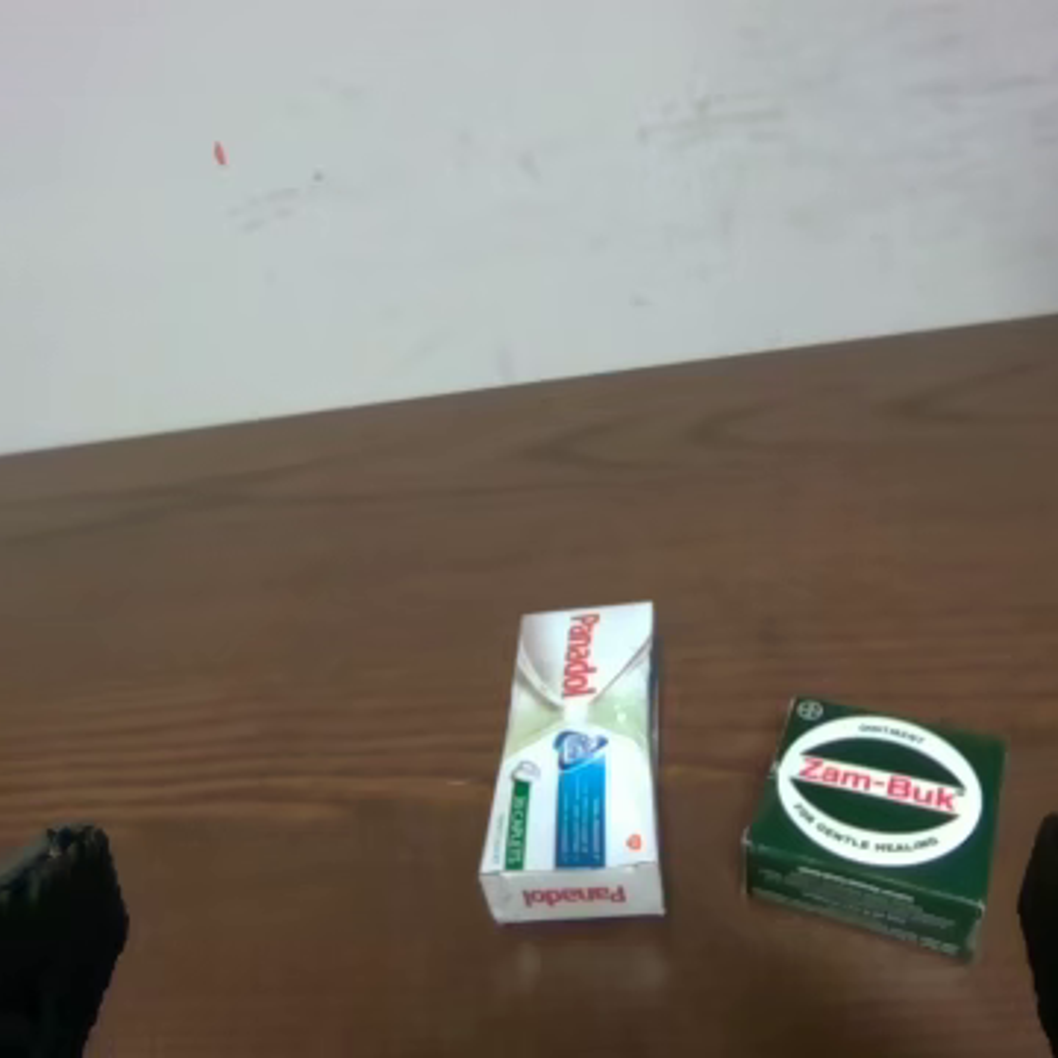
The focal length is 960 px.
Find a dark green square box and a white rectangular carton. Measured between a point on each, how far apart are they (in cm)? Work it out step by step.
Dark green square box: pixel (871, 833), depth ≈ 26.0 cm
White rectangular carton: pixel (571, 850), depth ≈ 26.8 cm
Difference in the image plane ≈ 8.2 cm
Depth difference = 26.8 − 26.0 = 0.8 cm
Distance = √(difference in the image plane² + depth difference²) = √(8.2² + 0.8²) = 8.2 cm
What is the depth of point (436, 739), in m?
0.352
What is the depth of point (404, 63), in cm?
52.1
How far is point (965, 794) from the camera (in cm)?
26.3
